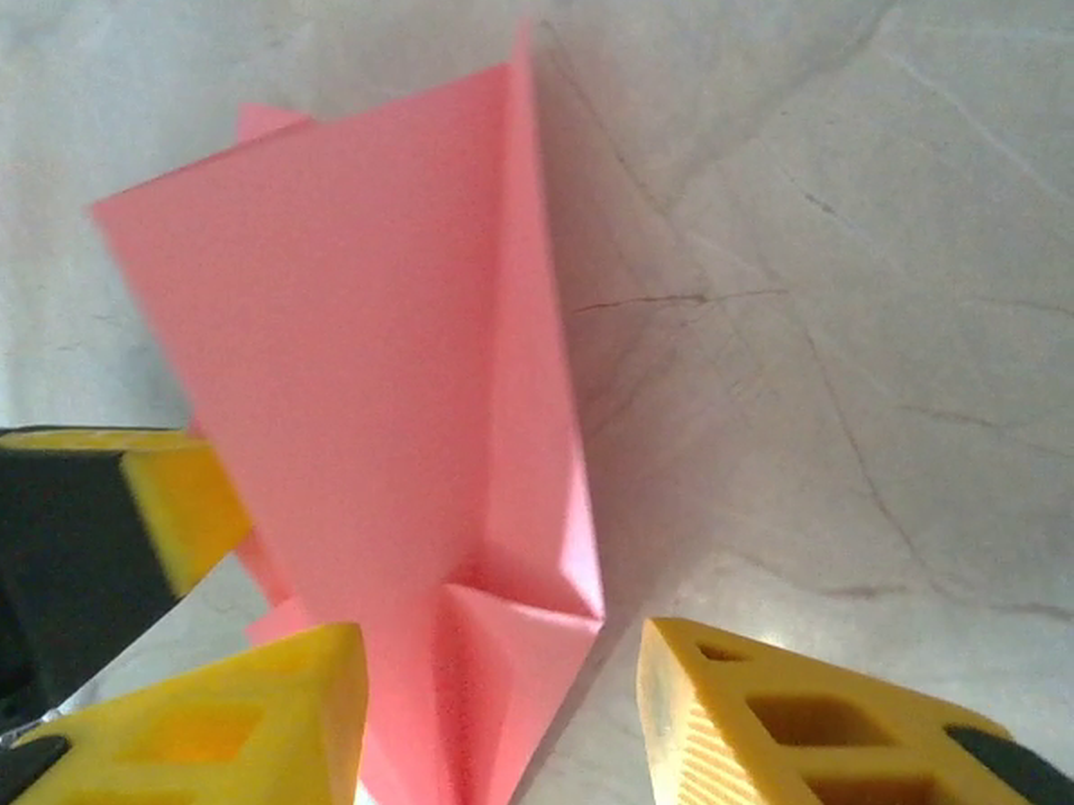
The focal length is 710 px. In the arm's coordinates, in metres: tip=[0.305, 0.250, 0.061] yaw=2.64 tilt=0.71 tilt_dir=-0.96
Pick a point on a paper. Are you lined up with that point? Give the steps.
Paper: at (343, 278)
Spot straight below the gripper: (668, 541)
Gap right in the picture ≈ -0.045 m
Gap up in the picture ≈ 0.049 m
Picture right, in the arm's axes = (cos(yaw), sin(yaw)) = (cos(2.64), sin(2.64)) = (-0.877, 0.481)
Picture up, in the arm's axes = (-sin(yaw), cos(yaw)) = (-0.481, -0.877)
Move = gap right × picture right + gap up × picture up = -0.045 × (-0.877, 0.481) + 0.049 × (-0.481, -0.877) = (0.016, -0.065) m
New position = tip + move = (0.305, 0.250) + (0.016, -0.065) = (0.321, 0.185) m
Distance to move = √(0.016² + (-0.065)²) = 0.067 m
Lined up (within 0.02 m)? 0.067 ≥ 0.02, so no
